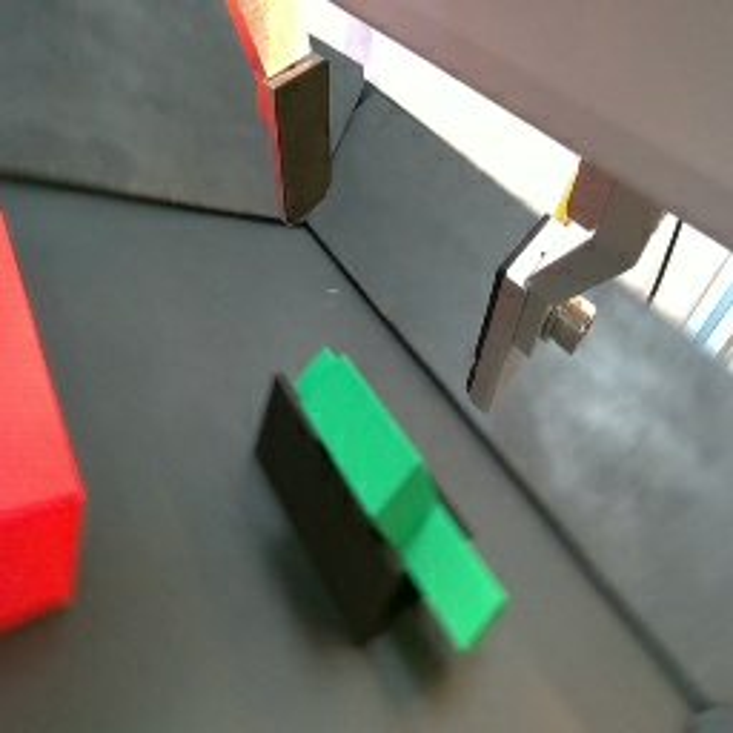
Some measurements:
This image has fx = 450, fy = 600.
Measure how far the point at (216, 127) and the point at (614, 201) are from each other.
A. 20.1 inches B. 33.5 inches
A. 20.1 inches
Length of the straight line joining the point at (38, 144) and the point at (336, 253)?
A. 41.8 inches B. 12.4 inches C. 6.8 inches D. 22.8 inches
B. 12.4 inches
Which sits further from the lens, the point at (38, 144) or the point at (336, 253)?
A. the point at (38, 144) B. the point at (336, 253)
B. the point at (336, 253)
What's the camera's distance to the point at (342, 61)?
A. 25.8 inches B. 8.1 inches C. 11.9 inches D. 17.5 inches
A. 25.8 inches
